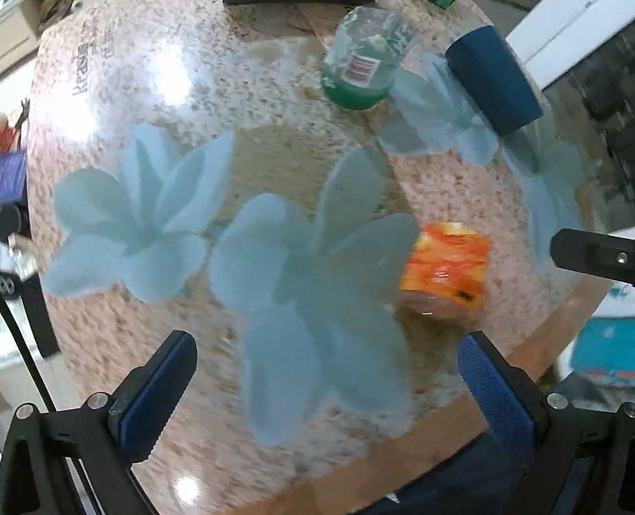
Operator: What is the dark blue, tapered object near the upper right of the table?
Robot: A cup.
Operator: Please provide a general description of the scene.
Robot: The photo looks down on a speckled, stone-patterned table decorated with large pale blue flower shapes. A dark blue cup, a clear container with a green base and a small orange package rest on it. Black gripper fingers with blue pads extend into view from the lower part of the photo.
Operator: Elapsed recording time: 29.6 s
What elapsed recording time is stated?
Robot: 29.6 s
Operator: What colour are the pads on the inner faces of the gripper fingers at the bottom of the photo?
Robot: The pads are dark blue.
Operator: From the camera, how far is the point at 445,266? No need to be exact. Tell me briefly.
Robot: It's about 191 mm away.
